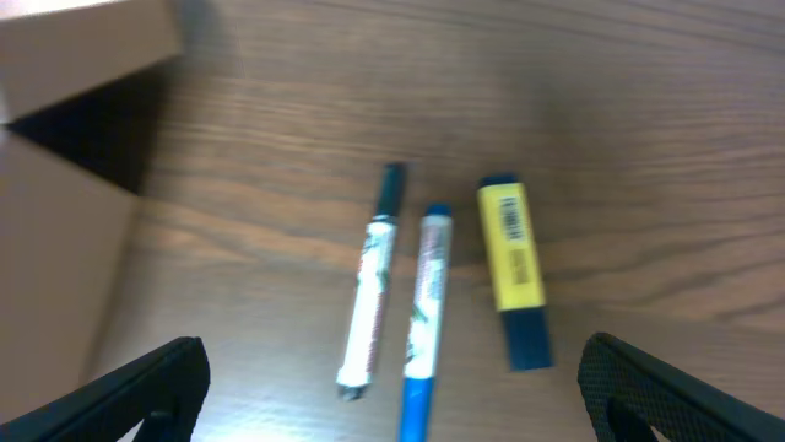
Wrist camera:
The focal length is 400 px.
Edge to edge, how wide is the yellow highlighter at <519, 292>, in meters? 0.027 m
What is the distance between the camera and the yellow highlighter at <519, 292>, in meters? 0.228 m
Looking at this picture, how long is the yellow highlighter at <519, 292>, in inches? 4.5 in
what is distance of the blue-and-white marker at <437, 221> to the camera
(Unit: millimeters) 240 mm
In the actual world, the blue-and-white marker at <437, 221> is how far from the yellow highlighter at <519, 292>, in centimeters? 6.2 cm
